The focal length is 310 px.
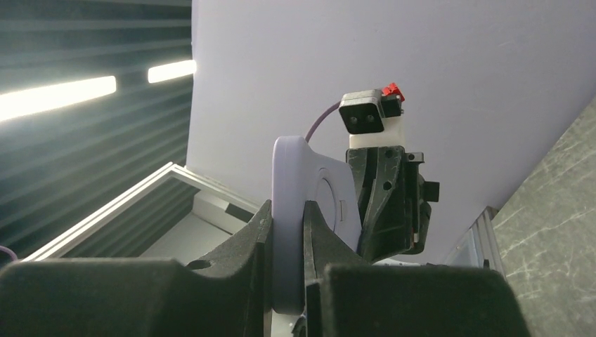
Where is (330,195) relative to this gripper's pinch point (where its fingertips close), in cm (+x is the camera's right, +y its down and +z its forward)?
(2.2, -0.2, 3.0)

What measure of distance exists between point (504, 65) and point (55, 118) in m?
2.349

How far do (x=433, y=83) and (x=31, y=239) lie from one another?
2.679 metres

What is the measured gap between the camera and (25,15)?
1.526 metres

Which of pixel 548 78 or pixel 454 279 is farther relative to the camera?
pixel 548 78

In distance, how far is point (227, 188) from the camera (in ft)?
3.348

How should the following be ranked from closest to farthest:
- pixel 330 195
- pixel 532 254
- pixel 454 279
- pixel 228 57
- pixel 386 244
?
pixel 454 279, pixel 330 195, pixel 386 244, pixel 532 254, pixel 228 57

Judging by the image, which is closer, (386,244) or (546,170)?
(386,244)

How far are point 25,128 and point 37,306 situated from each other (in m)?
2.371

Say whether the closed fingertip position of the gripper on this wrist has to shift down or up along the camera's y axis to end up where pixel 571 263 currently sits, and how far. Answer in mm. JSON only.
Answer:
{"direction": "down", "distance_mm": 122}

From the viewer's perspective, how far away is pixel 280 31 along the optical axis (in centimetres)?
71.9

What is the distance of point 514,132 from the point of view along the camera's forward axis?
0.644 meters

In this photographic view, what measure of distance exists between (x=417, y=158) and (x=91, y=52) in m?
2.306

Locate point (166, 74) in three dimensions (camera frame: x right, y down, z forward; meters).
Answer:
(-1.139, -0.776, 2.528)

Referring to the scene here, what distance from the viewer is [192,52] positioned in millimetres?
835

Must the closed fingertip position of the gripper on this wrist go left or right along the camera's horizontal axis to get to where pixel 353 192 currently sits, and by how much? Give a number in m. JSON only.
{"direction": "right", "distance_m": 0.043}

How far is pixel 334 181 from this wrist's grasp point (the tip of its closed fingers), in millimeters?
44

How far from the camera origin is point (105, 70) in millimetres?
2066

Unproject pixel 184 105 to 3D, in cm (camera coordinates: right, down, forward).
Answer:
(-120.6, -62.2, 307.9)

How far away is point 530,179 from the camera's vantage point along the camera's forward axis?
627mm

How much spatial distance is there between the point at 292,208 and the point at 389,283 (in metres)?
0.089

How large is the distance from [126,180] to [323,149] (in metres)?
2.515

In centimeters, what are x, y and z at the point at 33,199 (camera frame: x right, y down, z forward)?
(-178.3, 21.6, 198.9)

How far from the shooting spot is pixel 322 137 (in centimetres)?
81.1

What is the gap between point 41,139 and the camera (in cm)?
187.1

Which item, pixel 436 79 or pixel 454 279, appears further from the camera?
pixel 436 79

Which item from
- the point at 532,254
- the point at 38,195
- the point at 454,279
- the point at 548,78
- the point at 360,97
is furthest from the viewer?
the point at 38,195
